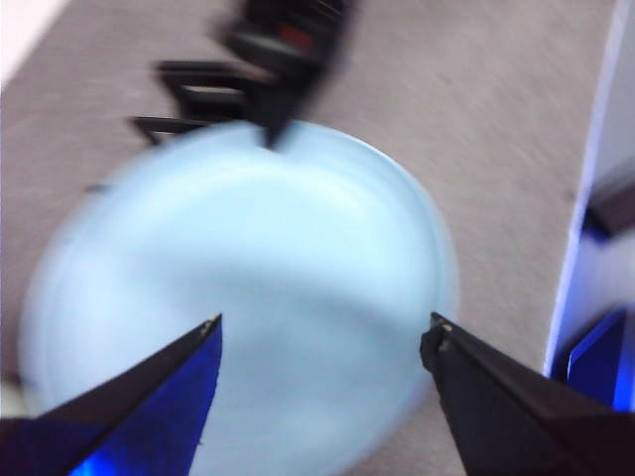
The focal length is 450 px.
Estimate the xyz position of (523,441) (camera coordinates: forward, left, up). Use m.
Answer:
(0.082, -0.036, -0.037)

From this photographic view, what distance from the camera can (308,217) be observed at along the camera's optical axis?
11.37 inches

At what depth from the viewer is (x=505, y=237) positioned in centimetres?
33.3

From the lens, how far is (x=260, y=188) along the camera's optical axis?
0.971ft

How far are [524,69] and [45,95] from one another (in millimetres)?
630

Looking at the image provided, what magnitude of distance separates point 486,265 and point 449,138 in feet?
0.388

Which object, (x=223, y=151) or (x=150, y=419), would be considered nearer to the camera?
(x=150, y=419)

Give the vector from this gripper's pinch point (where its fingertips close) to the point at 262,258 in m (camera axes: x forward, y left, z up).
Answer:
(0.142, 0.038, 0.015)

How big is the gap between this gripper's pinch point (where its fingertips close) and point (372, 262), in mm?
151

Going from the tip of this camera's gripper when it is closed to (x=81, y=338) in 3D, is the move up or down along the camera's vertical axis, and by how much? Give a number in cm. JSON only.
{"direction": "down", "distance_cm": 2.8}

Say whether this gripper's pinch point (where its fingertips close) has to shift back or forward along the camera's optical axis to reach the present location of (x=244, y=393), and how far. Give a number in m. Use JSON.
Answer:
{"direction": "forward", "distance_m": 0.111}

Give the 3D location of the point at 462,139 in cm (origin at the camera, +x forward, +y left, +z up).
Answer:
(37.7, -11.5, 8.3)

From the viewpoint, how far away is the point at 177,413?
99 millimetres

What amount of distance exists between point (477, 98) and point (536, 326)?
0.660 ft

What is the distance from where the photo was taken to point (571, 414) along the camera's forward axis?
7.7 cm

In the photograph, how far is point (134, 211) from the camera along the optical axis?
0.923ft

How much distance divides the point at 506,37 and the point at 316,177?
247mm

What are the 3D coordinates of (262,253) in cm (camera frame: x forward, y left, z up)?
(27.6, 3.9, -0.9)

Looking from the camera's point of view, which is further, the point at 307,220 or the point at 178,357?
the point at 307,220

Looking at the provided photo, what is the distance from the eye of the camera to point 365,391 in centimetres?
25.5

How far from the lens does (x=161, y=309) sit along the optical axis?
0.261 meters

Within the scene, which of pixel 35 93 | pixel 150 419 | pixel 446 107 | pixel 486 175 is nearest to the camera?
pixel 150 419

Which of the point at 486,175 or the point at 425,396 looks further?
the point at 486,175

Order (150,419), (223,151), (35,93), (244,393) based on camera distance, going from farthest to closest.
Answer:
(35,93) → (223,151) → (244,393) → (150,419)

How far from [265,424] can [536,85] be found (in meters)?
0.339

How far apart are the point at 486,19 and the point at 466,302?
0.284 meters

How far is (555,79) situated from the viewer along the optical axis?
0.376 meters
